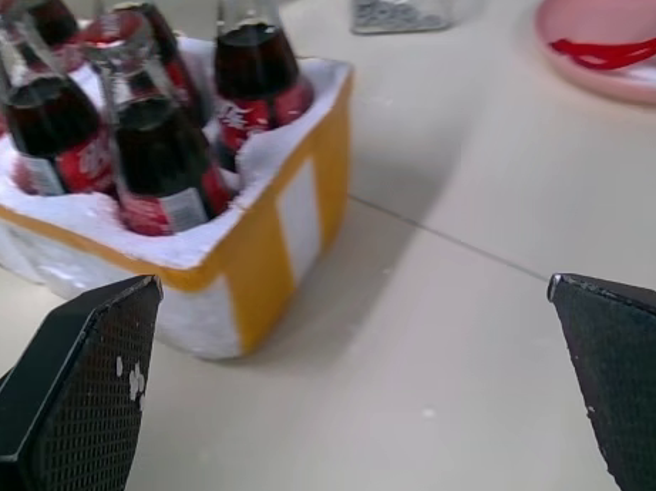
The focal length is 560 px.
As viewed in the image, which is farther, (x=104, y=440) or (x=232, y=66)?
(x=232, y=66)

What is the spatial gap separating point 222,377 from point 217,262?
0.348 feet

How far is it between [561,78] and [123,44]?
401 mm

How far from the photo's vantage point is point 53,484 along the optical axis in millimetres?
58

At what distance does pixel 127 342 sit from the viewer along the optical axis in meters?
0.081

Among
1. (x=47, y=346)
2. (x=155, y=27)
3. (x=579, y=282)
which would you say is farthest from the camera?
(x=155, y=27)

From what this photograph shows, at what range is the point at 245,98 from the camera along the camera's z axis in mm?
291

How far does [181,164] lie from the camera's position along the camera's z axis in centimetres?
24.5

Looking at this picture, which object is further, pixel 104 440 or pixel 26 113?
pixel 26 113

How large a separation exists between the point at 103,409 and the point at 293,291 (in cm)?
26.7

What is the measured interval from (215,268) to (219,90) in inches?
4.11

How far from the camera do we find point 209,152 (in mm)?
261

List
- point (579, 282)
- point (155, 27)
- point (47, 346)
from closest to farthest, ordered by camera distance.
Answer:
point (47, 346) → point (579, 282) → point (155, 27)

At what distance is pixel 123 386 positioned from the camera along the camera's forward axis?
77 mm

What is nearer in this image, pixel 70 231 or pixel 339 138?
pixel 70 231

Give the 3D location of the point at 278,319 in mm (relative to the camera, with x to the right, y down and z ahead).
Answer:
(-31, 46, 348)

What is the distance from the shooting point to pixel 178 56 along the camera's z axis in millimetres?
330

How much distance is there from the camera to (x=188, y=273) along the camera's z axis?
0.238 metres

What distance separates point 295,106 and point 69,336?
24.7cm

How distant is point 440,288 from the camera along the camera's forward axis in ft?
1.181

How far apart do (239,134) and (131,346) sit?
234 millimetres

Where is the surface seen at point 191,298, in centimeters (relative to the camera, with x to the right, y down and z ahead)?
(-6.3, 2.4, 25.3)

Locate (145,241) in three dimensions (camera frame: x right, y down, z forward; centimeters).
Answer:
(-8.3, -0.2, 25.0)
